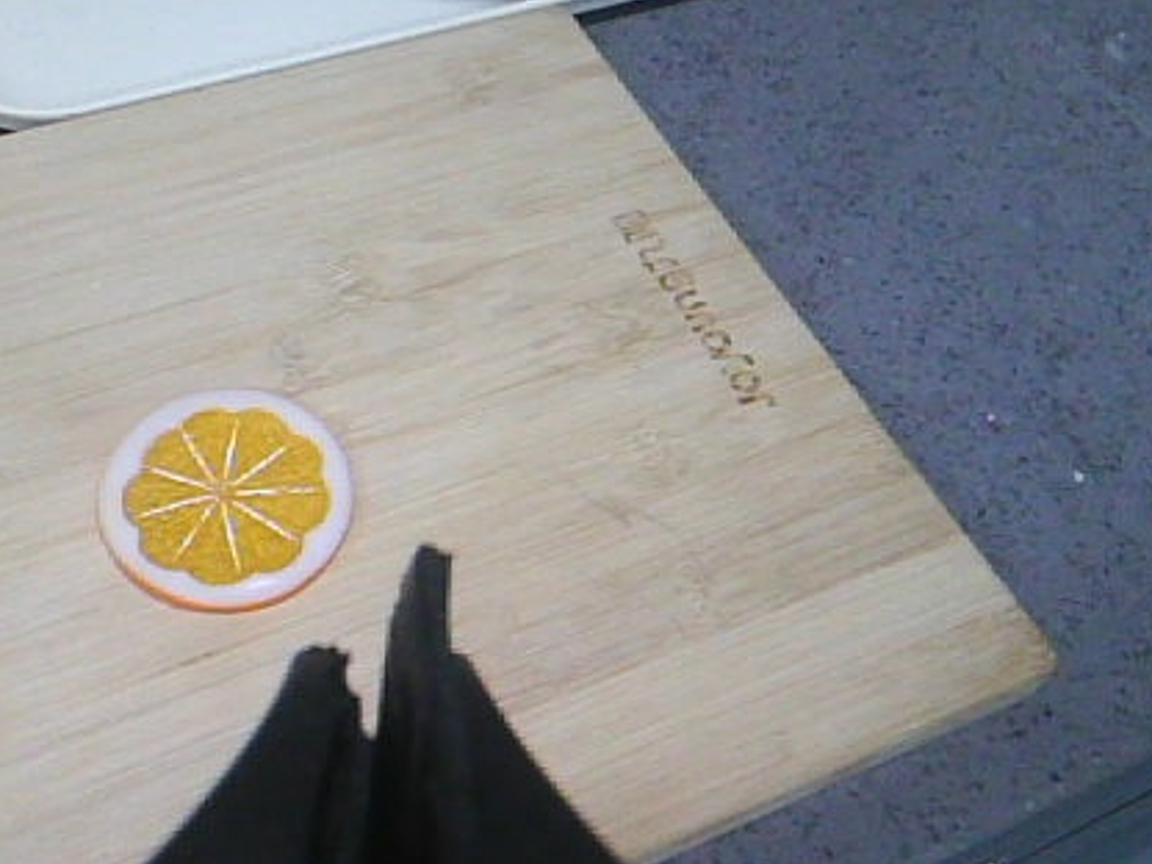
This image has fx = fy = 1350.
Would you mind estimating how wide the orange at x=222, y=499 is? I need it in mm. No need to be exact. about 56 mm
